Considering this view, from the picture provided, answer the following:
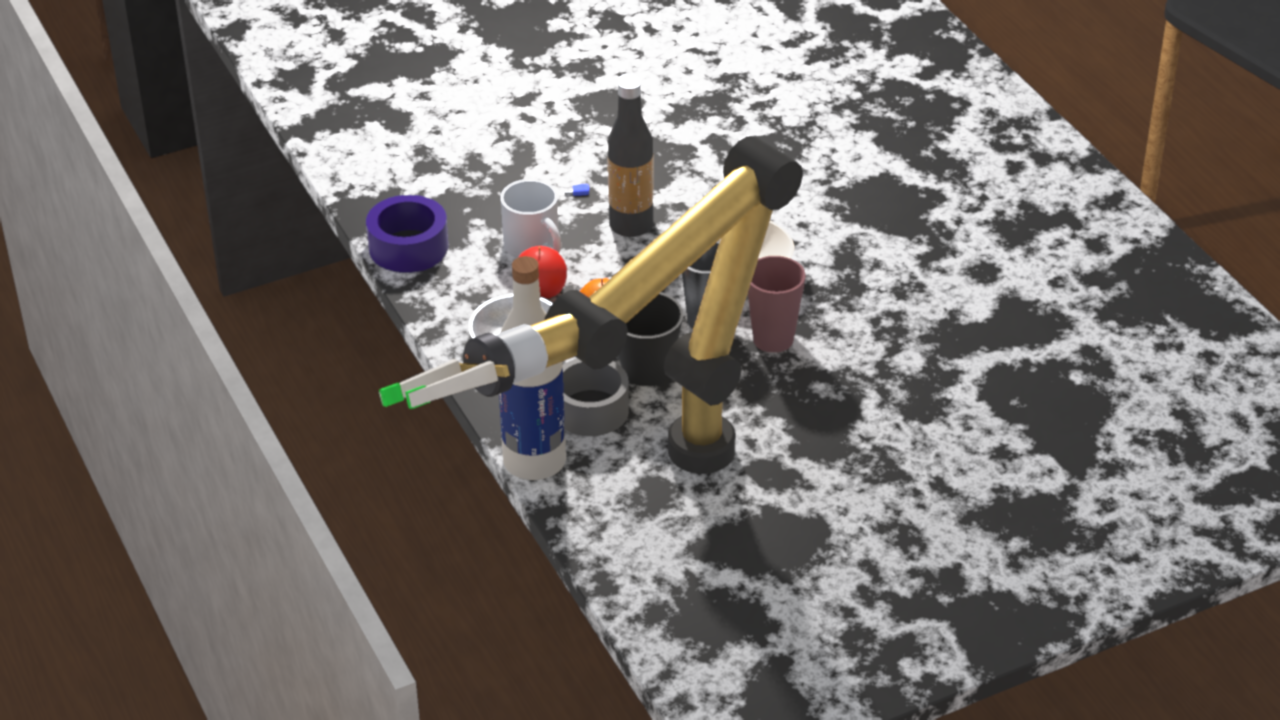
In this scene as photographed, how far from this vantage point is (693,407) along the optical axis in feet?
9.785

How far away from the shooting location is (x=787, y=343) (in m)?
3.193

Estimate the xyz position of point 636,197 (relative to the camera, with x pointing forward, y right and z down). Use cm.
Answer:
(333.1, -0.5, -21.4)

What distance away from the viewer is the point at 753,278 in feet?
10.411

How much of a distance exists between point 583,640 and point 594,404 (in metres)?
0.684

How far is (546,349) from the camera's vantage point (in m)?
2.673

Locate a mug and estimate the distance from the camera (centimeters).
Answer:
(530,216), 329.2 centimeters

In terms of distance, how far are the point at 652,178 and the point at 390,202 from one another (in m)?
0.349

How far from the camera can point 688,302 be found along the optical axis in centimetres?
320.3

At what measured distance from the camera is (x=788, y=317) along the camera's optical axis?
315.6 centimetres

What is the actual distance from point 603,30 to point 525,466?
37.58 inches

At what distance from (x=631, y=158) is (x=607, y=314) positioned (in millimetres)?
620

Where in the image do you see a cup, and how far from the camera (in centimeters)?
(651, 340), 308.4 centimeters

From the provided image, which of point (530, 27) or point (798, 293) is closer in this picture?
point (798, 293)

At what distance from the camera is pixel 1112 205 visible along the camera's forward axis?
11.213 ft

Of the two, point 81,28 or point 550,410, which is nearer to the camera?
point 550,410

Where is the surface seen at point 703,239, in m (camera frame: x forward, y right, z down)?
(2.786, 0.070, -0.132)

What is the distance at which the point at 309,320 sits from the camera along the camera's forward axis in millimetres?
4180

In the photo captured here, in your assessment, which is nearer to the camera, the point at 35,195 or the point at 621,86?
the point at 621,86
